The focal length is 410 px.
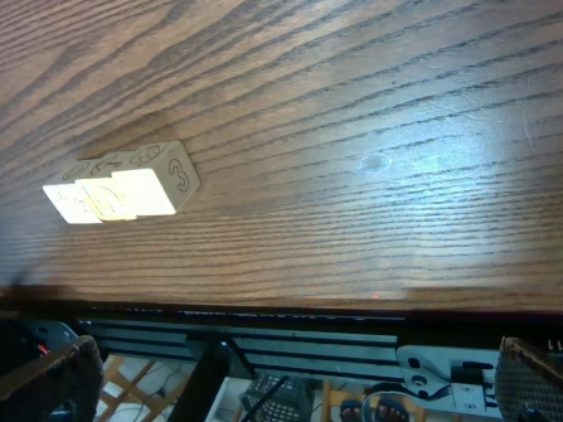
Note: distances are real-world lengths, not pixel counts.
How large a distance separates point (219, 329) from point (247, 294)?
36 millimetres

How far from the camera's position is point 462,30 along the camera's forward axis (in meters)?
0.148

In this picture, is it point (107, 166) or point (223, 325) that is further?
point (223, 325)

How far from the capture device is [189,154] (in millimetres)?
234

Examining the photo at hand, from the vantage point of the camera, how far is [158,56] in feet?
0.658

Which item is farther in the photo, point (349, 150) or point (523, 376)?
point (349, 150)

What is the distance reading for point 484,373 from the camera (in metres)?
0.232

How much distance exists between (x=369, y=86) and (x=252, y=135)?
2.61 inches

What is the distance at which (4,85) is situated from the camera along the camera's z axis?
25.0 centimetres

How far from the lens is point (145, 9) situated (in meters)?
0.187

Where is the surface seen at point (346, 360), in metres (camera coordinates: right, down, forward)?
(0.045, 0.103, 0.280)

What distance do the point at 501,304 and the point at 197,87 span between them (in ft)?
0.664

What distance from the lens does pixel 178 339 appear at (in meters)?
0.345

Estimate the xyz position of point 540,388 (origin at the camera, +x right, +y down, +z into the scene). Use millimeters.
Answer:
(50, 34, 76)

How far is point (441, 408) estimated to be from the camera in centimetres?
24.7

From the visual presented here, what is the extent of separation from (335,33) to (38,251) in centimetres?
33.5

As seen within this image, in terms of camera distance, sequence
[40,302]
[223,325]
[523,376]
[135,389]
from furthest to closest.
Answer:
1. [135,389]
2. [40,302]
3. [223,325]
4. [523,376]

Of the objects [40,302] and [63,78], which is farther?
[40,302]

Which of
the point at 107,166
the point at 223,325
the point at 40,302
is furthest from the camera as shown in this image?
the point at 40,302

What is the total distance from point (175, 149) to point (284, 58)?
85 millimetres

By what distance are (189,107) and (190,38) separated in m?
0.036

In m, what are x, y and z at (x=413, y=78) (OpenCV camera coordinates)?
(0.054, -0.054, 0.165)

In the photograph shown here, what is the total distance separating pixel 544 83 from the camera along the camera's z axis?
149 millimetres
